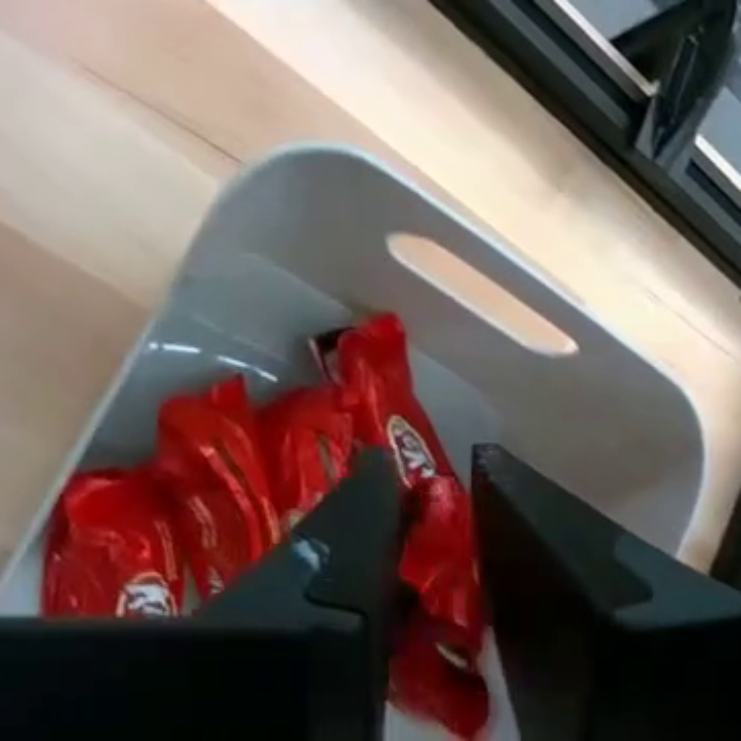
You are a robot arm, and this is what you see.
For the arm to point straight at the red candies seen at [215, 505], its up/down shift in the gripper's own frame is 41 mm down.
Measured sideways from the fingers, the position of the red candies seen at [215, 505] is 56 mm to the left.
Counting only the direction the gripper points, the red candies seen at [215, 505] is ahead of the jaw tips by 56 mm.
